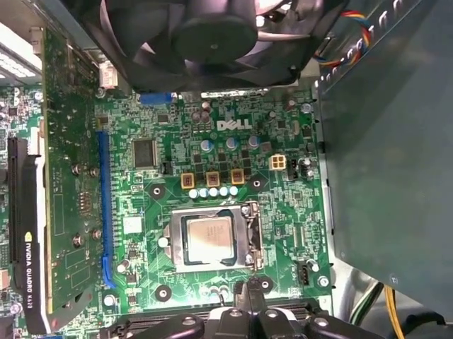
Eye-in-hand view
Next, the distance between the black fan located at (225, 54) and the green motherboard located at (199, 185). Report lengths in m. -> 0.106 metres
The chip located at (145, 147) width? Report lengths in m. -> 0.017 metres
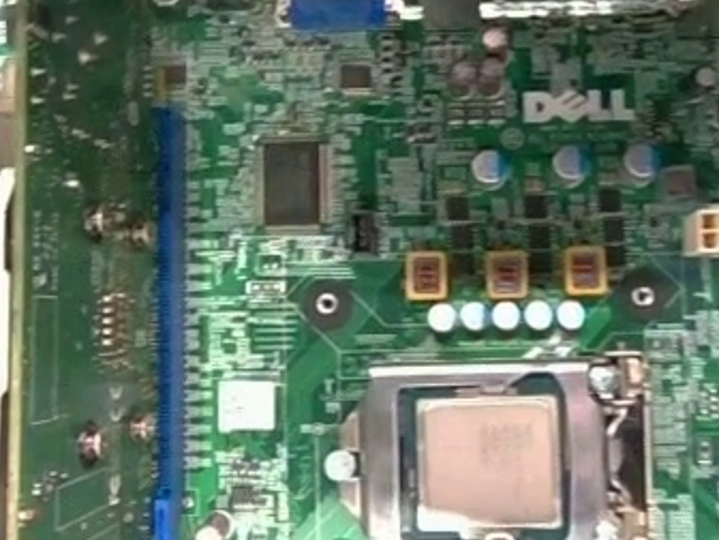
Next, the distance between the chip located at (294, 183) and the green motherboard located at (422, 200). Report lengths in m. -> 0.031 metres
